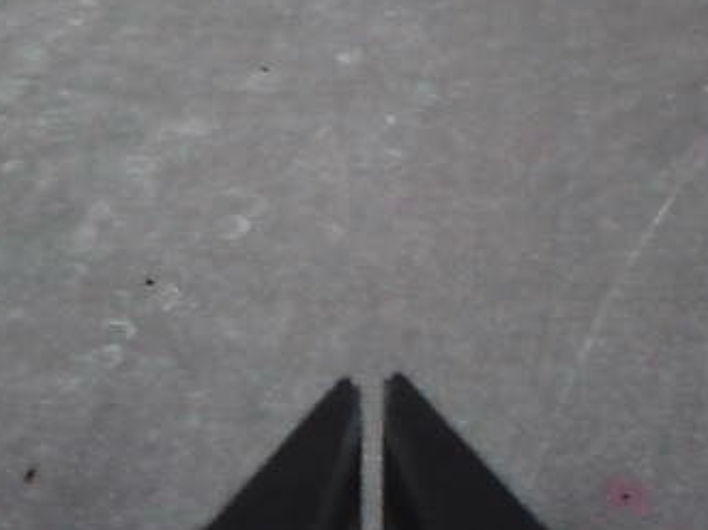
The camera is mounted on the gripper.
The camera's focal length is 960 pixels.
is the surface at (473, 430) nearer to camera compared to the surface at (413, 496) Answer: no
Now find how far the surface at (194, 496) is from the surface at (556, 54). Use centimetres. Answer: 28.2
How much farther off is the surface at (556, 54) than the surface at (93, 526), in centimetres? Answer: 19.3
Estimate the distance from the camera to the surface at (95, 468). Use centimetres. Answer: 27.1
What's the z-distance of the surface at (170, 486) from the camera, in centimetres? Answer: 26.5
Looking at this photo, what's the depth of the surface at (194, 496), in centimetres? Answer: 26.2
